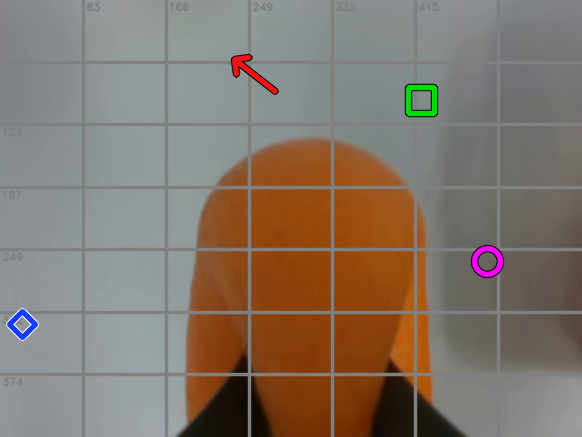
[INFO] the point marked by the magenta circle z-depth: 0.331 meters
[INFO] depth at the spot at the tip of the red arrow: 0.307 meters
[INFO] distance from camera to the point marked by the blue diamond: 0.331 meters
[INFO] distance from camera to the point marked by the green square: 0.313 meters
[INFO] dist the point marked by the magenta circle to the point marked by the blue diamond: 0.278 meters
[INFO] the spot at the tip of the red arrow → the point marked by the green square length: 0.107 meters
